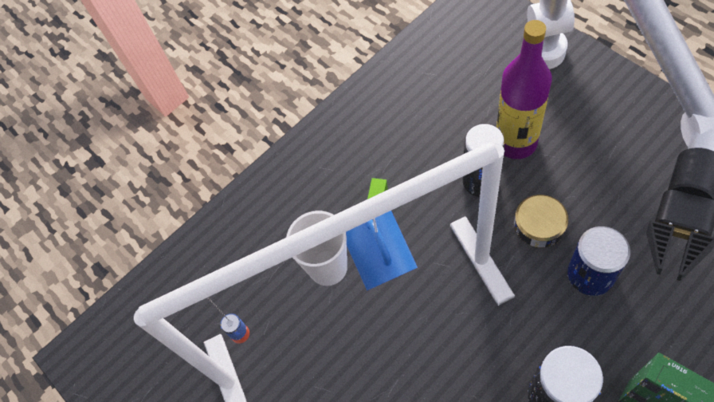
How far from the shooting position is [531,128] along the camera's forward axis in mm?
1132

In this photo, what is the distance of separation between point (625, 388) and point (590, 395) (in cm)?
16.4

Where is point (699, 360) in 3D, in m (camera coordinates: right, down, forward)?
(0.514, 0.239, 1.024)

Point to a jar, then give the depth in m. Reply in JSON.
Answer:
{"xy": [566, 377], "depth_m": 0.896}

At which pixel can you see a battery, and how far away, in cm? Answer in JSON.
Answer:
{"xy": [235, 329], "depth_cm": 88.4}

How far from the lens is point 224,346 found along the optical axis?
1108mm

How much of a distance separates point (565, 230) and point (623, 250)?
125 millimetres

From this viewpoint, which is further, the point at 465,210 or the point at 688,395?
the point at 465,210

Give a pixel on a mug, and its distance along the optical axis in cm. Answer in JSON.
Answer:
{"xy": [379, 250], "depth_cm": 89.7}

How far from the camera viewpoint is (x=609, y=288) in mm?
1067

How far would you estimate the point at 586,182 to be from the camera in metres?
1.179

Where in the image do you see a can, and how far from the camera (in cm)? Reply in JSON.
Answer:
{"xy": [598, 261], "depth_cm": 99.8}

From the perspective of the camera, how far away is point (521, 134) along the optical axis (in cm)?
114.3

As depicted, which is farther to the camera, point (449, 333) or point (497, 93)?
point (497, 93)

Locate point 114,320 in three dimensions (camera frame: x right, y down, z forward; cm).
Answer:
(-41.4, 20.4, 116.4)

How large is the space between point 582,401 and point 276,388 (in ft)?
1.521

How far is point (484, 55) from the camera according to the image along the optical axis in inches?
52.30

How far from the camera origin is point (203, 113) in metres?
2.339

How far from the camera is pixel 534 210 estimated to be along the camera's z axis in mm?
1128

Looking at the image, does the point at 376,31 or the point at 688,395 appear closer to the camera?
the point at 688,395

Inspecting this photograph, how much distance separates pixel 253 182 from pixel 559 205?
544mm
